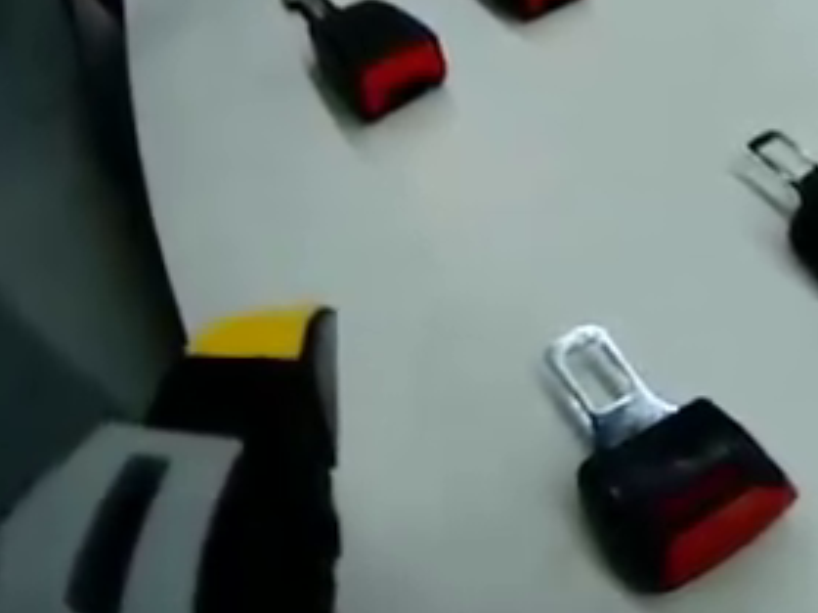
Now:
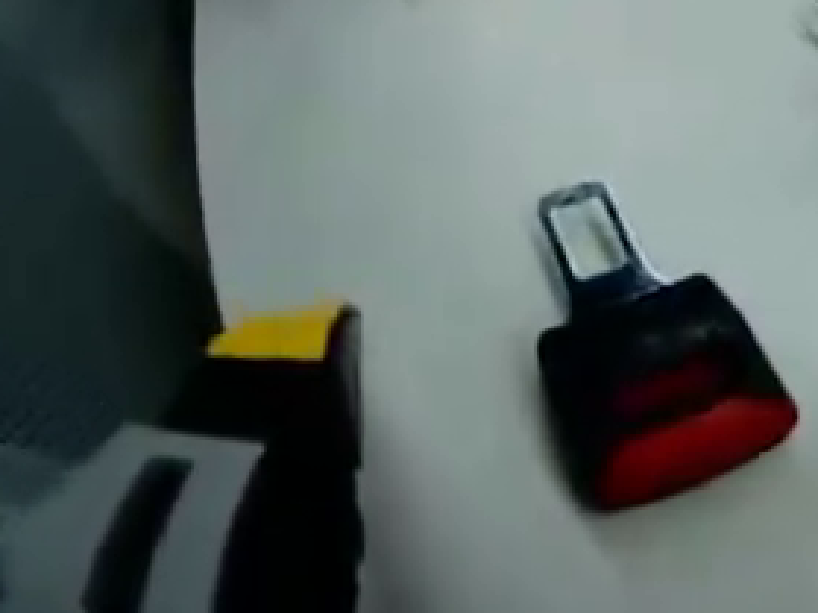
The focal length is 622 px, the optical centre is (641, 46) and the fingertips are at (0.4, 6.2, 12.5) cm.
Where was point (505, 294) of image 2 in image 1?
[530, 435]
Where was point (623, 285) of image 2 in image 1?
[635, 416]
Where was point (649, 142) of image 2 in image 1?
[623, 285]
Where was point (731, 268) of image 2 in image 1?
[719, 387]
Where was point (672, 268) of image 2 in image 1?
[675, 395]
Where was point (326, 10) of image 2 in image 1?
[290, 160]
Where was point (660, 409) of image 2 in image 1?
[695, 509]
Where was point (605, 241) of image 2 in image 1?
[610, 380]
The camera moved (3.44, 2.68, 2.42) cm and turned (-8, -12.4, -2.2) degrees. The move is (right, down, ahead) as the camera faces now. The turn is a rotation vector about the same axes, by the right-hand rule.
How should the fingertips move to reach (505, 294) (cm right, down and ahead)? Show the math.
Same point in image 1: (530, 435)
Lens distortion: too large to triangulate
Depth by eye: about 15.7 cm
Right of the camera: about -3.7 cm
Down from the camera: about 6.8 cm
Offset = (right, down, depth) - fingertips = (-3.7, 6.8, 15.7) - (0.4, 6.2, 12.5) = (-4.1, 0.6, 3.2) cm
Would the fingertips close on that exact spot? no
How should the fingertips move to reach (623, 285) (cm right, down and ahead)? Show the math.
Same point in image 1: (635, 416)
Lens distortion: significant, but it mostly cancels in the depth
With the camera's turn undone = (635, 416) rotated by (8, 12.4, 2.2) degrees = (755, 314)
Parallax in x = 755 - 623 = 132 px
Pixels from centre = 755 - 641 = 114 px
Depth = (focal length * move right - pixels from centre * move ahead) / parallax = (622 * 3.44 - 114 * 2.42) / 132 = (2139.68 - 275.88) / 132 = 1863.8 / 132 = 14.1 cm
Right of the camera: about -0.4 cm
Down from the camera: about 5.7 cm
Offset = (right, down, depth) - fingertips = (-0.4, 5.7, 14.1) - (0.4, 6.2, 12.5) = (-0.8, -0.5, 1.6) cm
Would the fingertips close on that exact spot? no
